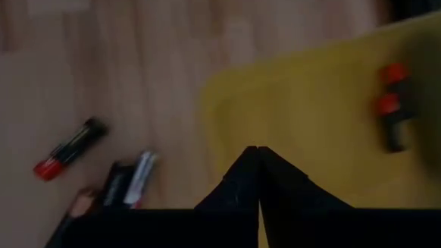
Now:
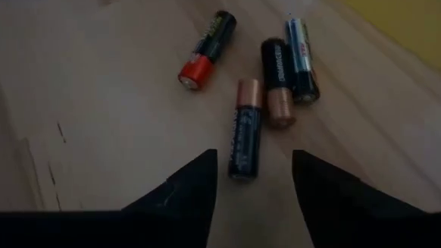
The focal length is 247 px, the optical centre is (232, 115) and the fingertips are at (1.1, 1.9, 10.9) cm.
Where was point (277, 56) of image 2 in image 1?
[112, 185]
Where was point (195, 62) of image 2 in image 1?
[48, 165]
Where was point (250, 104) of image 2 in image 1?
[74, 216]
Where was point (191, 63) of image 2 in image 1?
[44, 164]
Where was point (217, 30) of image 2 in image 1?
[78, 142]
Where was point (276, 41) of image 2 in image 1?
[122, 169]
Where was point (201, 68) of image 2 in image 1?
[51, 171]
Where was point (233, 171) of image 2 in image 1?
out of view
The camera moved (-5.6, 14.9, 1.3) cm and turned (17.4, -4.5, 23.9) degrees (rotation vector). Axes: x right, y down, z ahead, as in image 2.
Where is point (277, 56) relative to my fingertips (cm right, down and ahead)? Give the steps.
In image 1: (112, 185)
Lens distortion: small
With the camera's turn undone = (112, 185) rotated by (-17.4, 4.5, -23.9) degrees = (176, 319)
Parallax in y = 319 − 56 = 263 px
Pixels from centre = 319 − 115 = 204 px
Depth = (focal length × move down − pixels from centre × move ahead) / parallax = (247 × 14.9 − 204 × 1.3) / 263 = (3680.3 − 265.2) / 263 = 3415.1 / 263 = 13.0 cm
Right of the camera = (x − centre x) × depth / focal length = (277 − 232) × 13.0 / 247 = 2.4 cm
Down from the camera = (y − centre y) × depth / focal length = (56 − 115) × 13.0 / 247 = -3.1 cm
Offset = (right, down, depth) − fingertips = (2.4, -3.1, 13.0) − (1.1, 1.9, 10.9) = (1.3, -5.0, 2.1) cm
Would closing now pinch that exact spot? no
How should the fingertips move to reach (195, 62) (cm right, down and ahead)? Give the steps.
In image 1: (48, 165)
Lens distortion: small
With the camera's turn undone = (48, 165) rotated by (-17.4, 4.5, -23.9) degrees = (105, 322)
Parallax in y = 322 − 62 = 260 px
Pixels from centre = 322 − 115 = 207 px
Depth = (focal length × move down − pixels from centre × move ahead) / parallax = (247 × 14.9 − 207 × 1.3) / 260 = (3680.3 − 269.1) / 260 = 3411.2 / 260 = 13.1 cm
Right of the camera = (x − centre x) × depth / focal length = (195 − 232) × 13.1 / 247 = -2.0 cm
Down from the camera = (y − centre y) × depth / focal length = (62 − 115) × 13.1 / 247 = -2.8 cm
Offset = (right, down, depth) − fingertips = (-2.0, -2.8, 13.1) − (1.1, 1.9, 10.9) = (-3.1, -4.7, 2.2) cm
Would closing now pinch that exact spot? no
